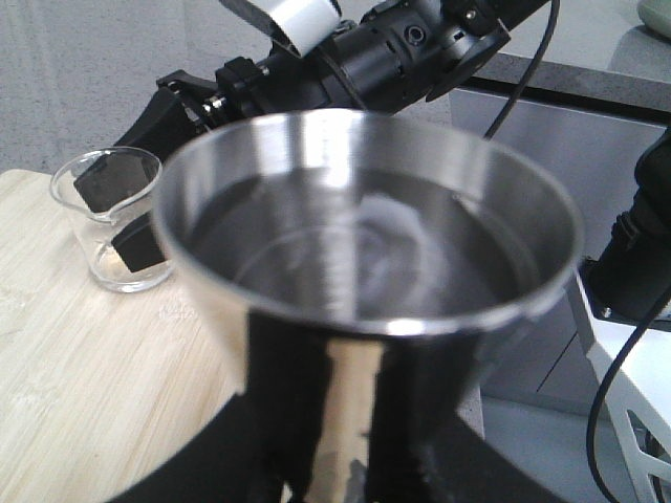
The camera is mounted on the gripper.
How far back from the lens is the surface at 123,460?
208 millimetres

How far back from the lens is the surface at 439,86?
317 millimetres

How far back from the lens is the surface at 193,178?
90 millimetres

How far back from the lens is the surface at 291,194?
111 millimetres

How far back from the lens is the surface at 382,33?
291 millimetres

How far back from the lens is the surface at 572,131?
751 millimetres

